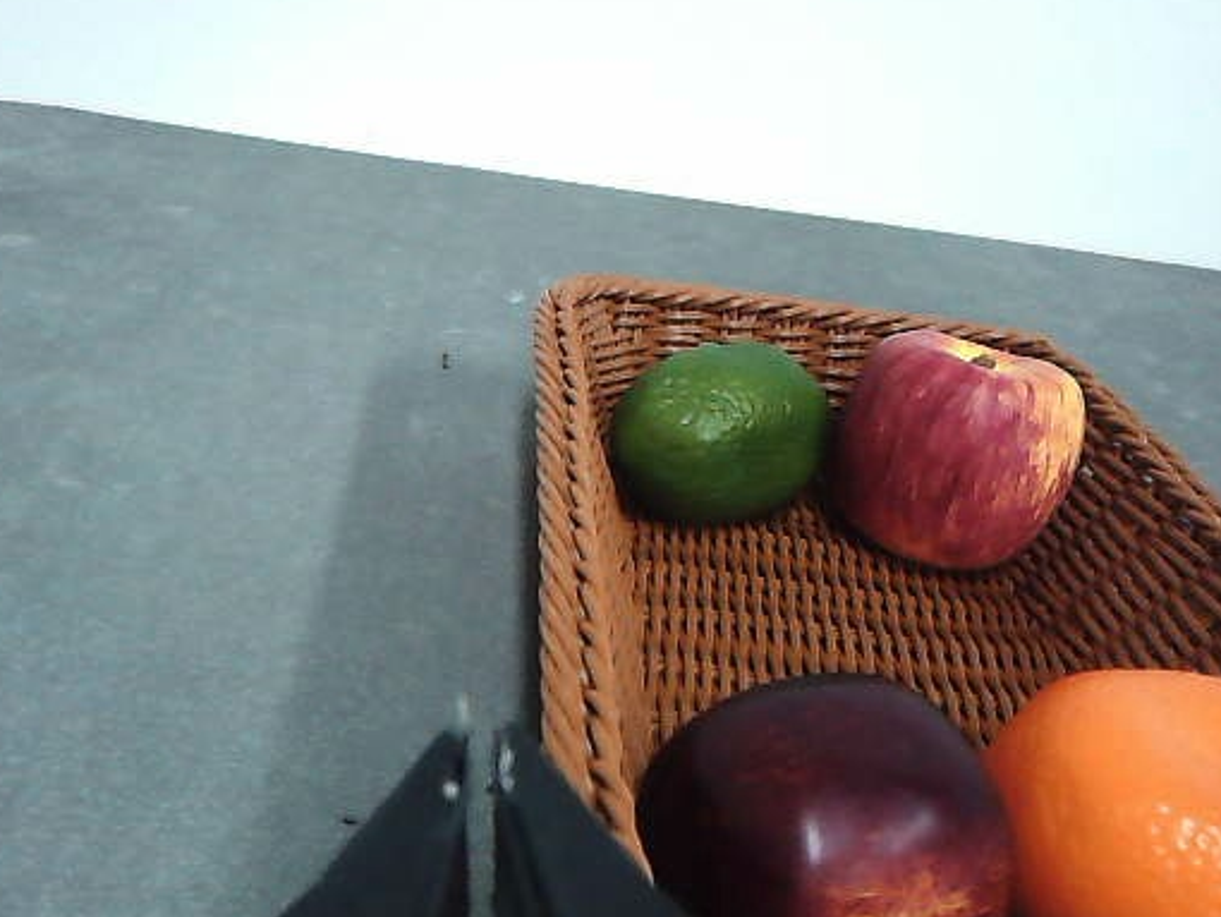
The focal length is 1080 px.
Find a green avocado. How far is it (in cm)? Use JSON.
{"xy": [724, 429], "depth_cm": 33.4}
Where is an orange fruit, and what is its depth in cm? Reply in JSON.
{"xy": [1126, 836], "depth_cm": 20.4}
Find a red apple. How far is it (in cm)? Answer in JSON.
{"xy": [958, 444], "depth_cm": 32.5}
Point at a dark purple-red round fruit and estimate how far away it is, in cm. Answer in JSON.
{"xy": [827, 827], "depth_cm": 19.2}
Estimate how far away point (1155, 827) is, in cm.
20.3
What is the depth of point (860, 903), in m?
0.19
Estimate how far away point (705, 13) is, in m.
0.66
